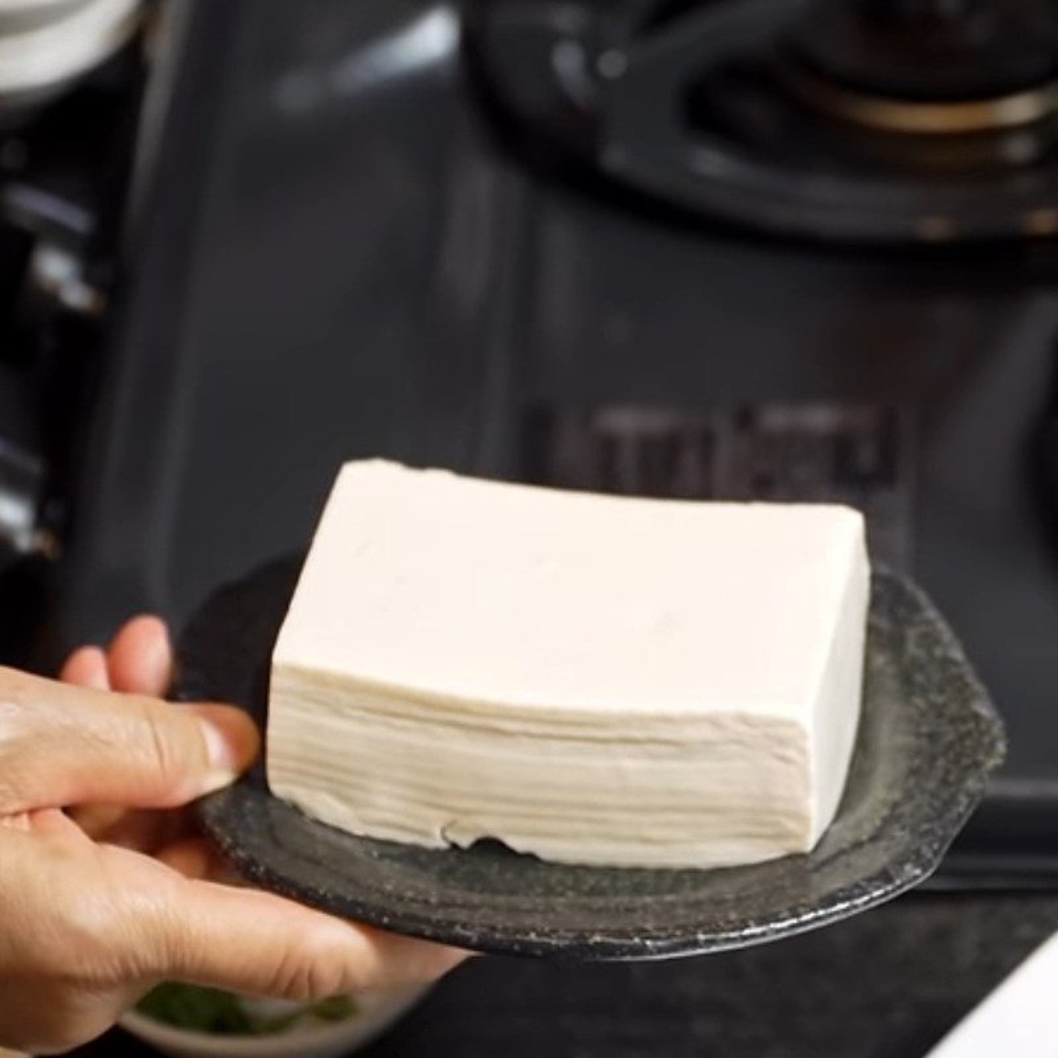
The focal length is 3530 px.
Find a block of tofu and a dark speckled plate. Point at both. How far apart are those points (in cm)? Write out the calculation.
Block of tofu: pixel (569, 672), depth ≈ 67.3 cm
Dark speckled plate: pixel (623, 907), depth ≈ 67.5 cm
Difference across the image ≈ 4.6 cm
Depth difference = 67.5 - 67.3 = 0.2 cm
Straight-line distance = √(difference across the image² + depth difference²) = √(4.6² + 0.2²) = 4.6 cm
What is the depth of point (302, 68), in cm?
99.8
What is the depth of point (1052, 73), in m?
1.003
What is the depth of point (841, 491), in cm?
86.7
